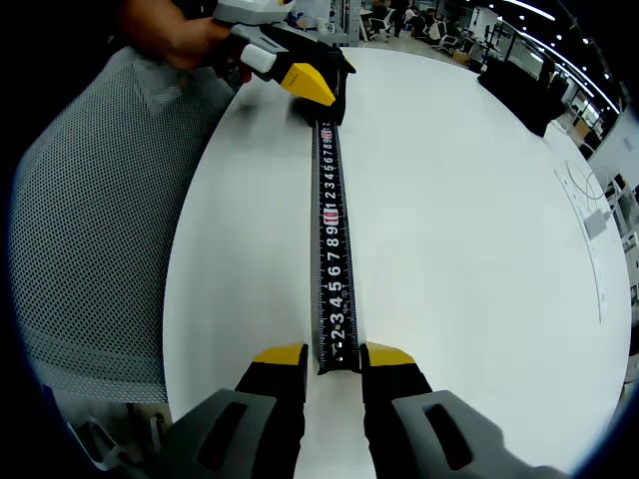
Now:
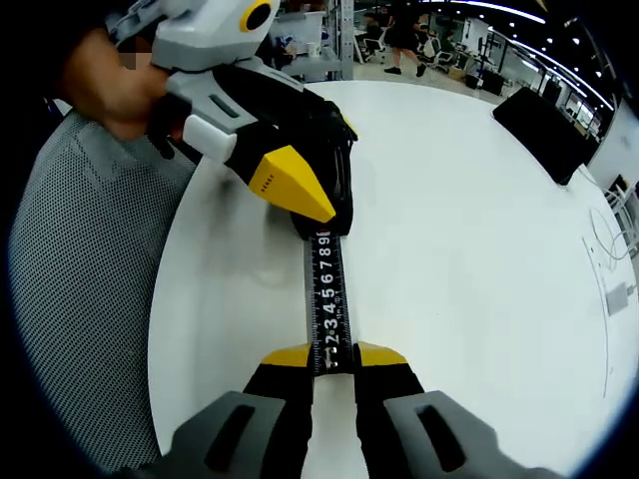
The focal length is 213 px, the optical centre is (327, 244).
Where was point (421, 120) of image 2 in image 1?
[413, 75]
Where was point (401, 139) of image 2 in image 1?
[396, 82]
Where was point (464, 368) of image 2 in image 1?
[452, 197]
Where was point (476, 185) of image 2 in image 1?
[452, 111]
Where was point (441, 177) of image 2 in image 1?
[424, 103]
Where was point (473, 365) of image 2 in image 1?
[459, 197]
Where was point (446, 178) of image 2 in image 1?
[428, 104]
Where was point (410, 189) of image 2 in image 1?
[401, 105]
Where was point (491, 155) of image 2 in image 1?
[468, 101]
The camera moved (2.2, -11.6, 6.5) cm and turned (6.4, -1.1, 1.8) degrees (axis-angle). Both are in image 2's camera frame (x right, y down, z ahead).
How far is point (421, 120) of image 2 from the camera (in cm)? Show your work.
In image 1: (413, 75)
Lens distortion: too large to triangulate
Depth by eye ≈ 26.2 cm
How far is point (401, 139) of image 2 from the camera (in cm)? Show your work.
In image 1: (396, 82)
Lens distortion: too large to triangulate
Depth by eye ≈ 23.2 cm
